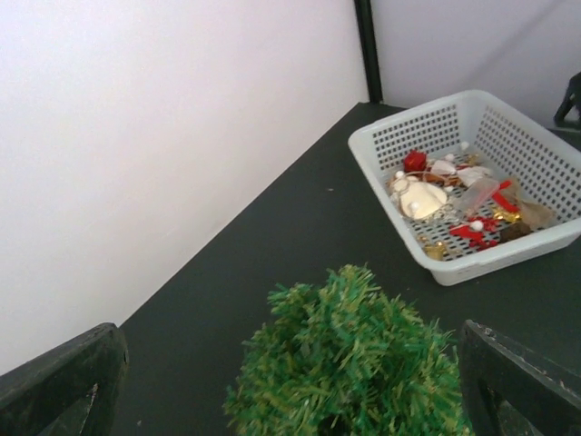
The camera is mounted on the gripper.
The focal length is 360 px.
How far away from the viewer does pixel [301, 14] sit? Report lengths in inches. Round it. Roughly 28 inches from the viewpoint.
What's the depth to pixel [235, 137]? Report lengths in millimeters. I'd estimate 697 millimeters.
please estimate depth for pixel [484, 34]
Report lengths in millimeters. Its depth is about 697 millimeters.
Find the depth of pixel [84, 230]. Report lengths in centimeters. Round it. Its depth is about 55 centimeters.
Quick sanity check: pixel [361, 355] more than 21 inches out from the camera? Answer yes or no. No
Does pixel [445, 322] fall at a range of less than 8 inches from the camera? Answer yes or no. No
